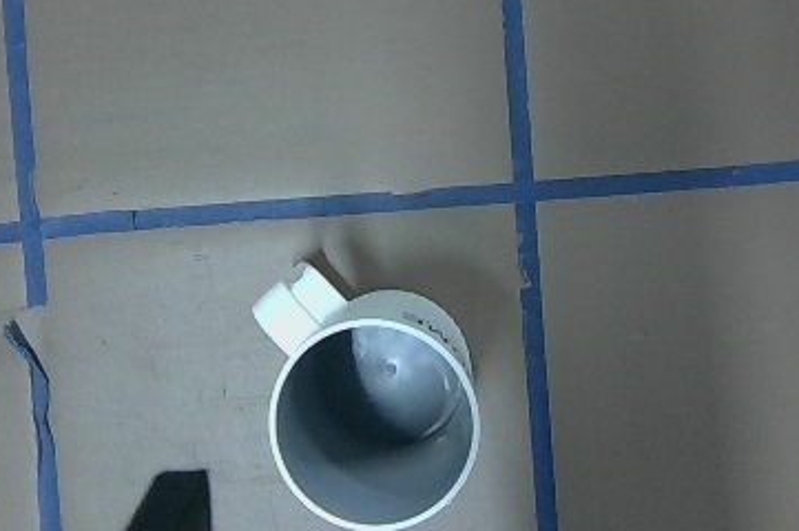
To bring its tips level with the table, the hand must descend 33.6 cm.
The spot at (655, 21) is 0.0 cm above the table.
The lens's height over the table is 49.7 cm.
